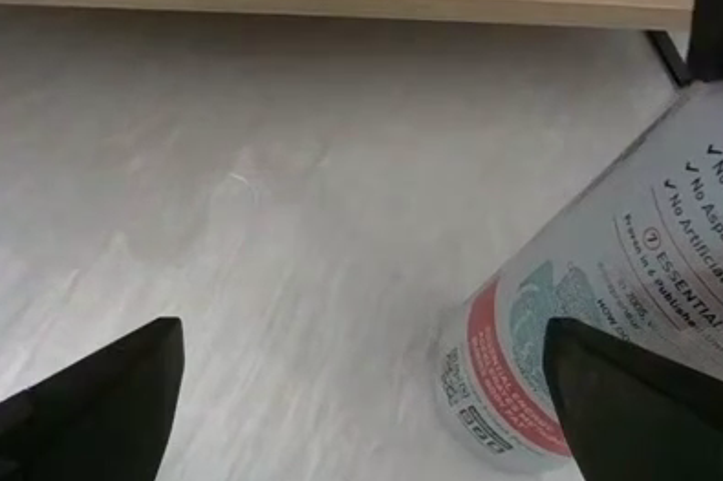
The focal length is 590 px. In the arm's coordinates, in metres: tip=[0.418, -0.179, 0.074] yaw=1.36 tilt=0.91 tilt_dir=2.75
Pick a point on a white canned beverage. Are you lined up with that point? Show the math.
White canned beverage: pixel (709, 256)
Going straight down, the gripper lands at: (282, 434)
Offset right in the picture ≈ 0.048 m
Offset up in the picture ≈ 0.005 m
Picture right, in the arm's axes = (cos(yaw), sin(yaw)) = (cos(1.36), sin(1.36)) = (0.209, 0.978)
Picture up, in the arm's axes = (-sin(yaw), cos(yaw)) = (-0.978, 0.209)
Move = offset right × picture right + offset up × picture up = 0.048 × (0.209, 0.978) + 0.005 × (-0.978, 0.209) = (0.005, 0.048) m
New position = tip + move = (0.418, -0.179) + (0.005, 0.048) = (0.423, -0.131) m
Distance to move = √(0.005² + 0.048²) = 0.048 m
Lined up (within 0.02 m)? 0.048 ≥ 0.02, so no
